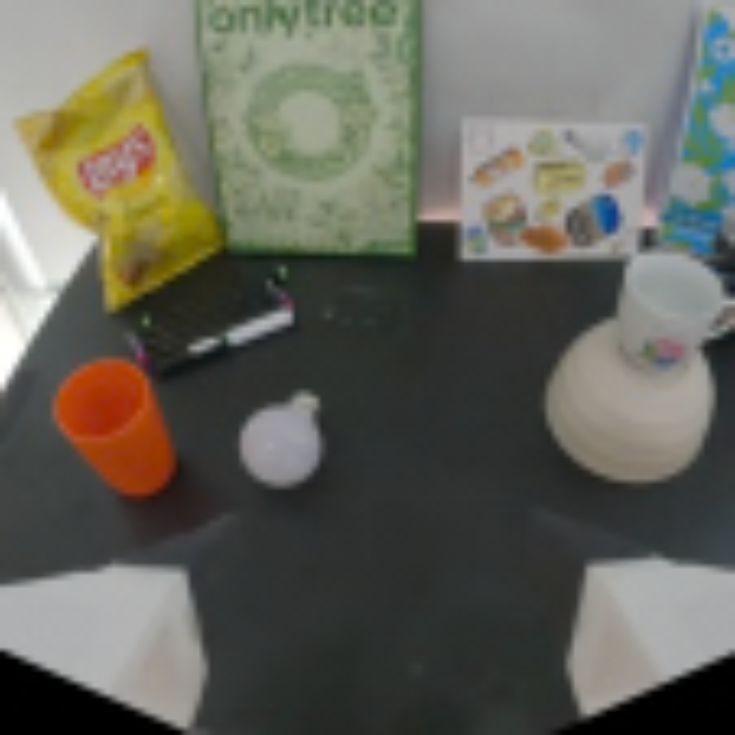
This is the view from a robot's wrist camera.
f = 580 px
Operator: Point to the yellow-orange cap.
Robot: There isn't a yellow-orange cap in this view.
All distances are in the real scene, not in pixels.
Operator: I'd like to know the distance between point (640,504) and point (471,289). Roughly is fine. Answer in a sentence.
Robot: Between point (640,504) and point (471,289), the distance is 0.27 metres.
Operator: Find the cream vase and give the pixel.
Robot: (627,400)
